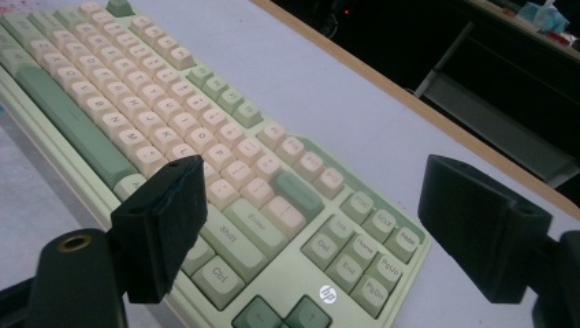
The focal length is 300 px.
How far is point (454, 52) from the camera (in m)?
1.416
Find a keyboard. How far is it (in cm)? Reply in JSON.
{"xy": [305, 258], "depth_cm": 17.8}
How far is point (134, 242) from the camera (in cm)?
6.4
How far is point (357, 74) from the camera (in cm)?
43.7
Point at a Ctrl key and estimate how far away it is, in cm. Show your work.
Position in the image: (216, 279)
Edge pixels: (203, 267), (233, 297)
Apparent span = sqrt((233 - 203)**2 + (297 - 267)**2) = 42 px
Physical span ~ 2.1 cm
Depth = focal length * physical span / apparent span = 300 * 2.1 / 42 = 15.0 cm
